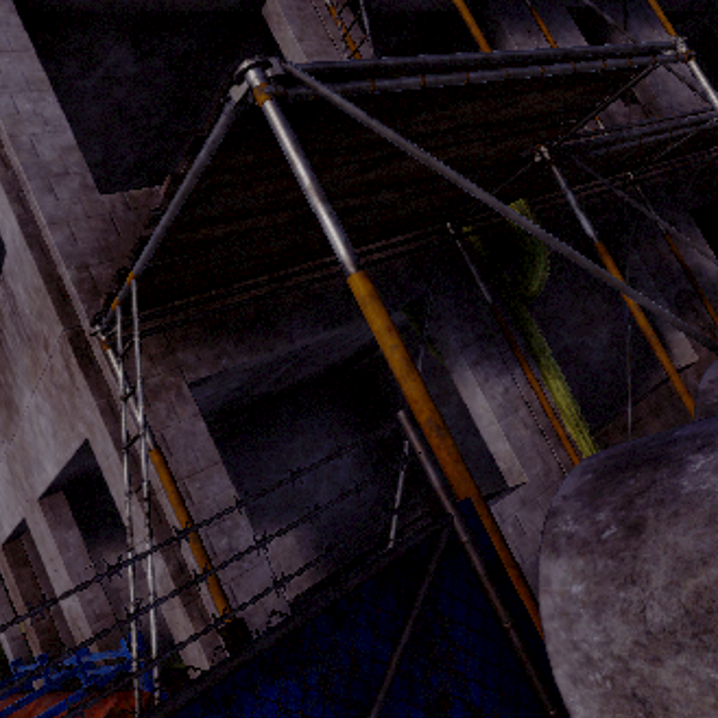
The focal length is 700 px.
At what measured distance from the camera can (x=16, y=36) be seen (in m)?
6.03

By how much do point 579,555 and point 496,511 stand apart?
4.81 meters

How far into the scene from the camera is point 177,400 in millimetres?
5682

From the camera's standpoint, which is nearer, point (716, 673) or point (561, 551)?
point (716, 673)

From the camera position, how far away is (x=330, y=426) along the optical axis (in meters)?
15.7

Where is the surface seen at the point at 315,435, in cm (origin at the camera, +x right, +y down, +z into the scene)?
(-95, 161, 1545)

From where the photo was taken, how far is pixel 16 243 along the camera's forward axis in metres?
5.82

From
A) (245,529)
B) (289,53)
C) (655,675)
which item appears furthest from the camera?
(289,53)

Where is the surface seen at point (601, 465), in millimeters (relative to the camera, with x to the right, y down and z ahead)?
(851, 365, 2474)

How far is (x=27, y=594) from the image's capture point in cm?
1142

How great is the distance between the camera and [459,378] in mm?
7567

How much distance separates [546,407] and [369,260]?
7.99 feet

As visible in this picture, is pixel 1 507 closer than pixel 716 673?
No

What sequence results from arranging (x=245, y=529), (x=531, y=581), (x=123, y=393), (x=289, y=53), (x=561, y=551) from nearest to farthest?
(x=561, y=551), (x=123, y=393), (x=245, y=529), (x=531, y=581), (x=289, y=53)

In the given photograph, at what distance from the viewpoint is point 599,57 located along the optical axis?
188 inches

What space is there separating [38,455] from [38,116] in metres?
3.54

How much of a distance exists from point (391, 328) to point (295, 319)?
12.5 feet

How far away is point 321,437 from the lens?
50.9 feet

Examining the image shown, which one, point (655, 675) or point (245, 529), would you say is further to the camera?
point (245, 529)

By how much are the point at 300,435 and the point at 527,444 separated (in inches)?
331

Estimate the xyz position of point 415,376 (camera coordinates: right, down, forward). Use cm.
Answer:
(22, 6, 275)

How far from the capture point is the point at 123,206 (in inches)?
236

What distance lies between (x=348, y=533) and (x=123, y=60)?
10.2m
